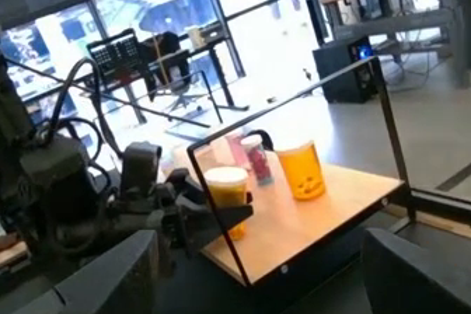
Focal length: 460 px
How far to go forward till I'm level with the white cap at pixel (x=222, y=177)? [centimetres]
About 33.3 cm.
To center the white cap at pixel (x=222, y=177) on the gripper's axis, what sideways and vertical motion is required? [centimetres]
Left by 1.7 cm; down by 10.8 cm.
